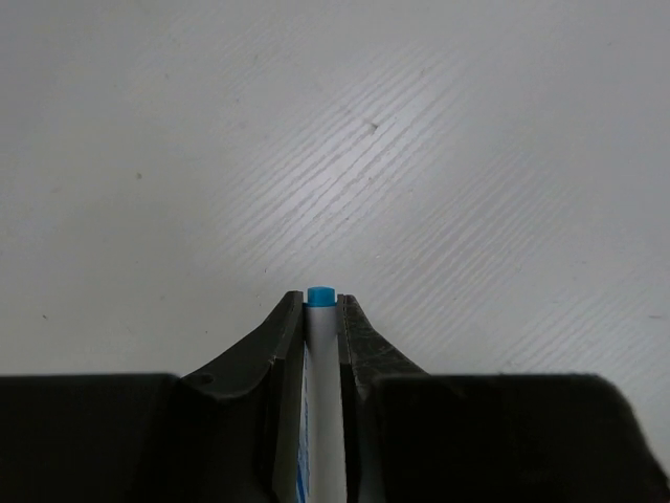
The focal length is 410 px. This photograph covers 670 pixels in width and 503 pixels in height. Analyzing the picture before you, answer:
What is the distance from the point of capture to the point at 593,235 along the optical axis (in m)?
0.186

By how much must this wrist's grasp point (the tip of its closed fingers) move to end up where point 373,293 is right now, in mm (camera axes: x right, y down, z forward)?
(22, 1, 43)

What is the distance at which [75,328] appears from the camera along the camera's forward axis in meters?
0.203

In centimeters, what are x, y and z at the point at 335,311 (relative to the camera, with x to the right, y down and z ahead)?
(-0.1, 1.9, 14.3)

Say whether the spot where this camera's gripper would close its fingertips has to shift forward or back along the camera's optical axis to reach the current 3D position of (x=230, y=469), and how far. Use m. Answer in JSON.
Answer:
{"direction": "back", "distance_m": 0.094}

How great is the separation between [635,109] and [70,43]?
28.7 cm

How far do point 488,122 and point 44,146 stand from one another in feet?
0.743

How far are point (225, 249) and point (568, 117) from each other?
17.6 centimetres

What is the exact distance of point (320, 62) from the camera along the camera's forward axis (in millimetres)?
205

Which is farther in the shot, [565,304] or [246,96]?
[246,96]

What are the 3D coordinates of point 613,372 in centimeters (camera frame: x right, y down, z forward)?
(12.3, 5.1, 18.0)

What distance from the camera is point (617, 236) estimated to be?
0.608 ft

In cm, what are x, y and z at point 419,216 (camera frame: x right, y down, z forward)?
(3.8, -1.9, 19.4)

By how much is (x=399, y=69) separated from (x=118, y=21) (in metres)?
0.151

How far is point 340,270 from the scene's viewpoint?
195 millimetres

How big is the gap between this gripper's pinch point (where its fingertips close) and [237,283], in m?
0.065

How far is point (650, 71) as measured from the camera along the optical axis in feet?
0.625

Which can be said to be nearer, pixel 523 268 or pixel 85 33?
pixel 523 268

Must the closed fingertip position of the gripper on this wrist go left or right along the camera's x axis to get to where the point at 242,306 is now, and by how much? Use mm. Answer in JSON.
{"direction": "left", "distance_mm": 40}

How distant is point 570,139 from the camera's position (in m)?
0.191

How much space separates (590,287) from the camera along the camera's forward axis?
0.605 ft

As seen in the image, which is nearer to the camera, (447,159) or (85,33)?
(447,159)

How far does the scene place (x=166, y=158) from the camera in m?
0.207

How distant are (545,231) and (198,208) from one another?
167mm

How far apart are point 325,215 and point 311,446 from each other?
102 millimetres
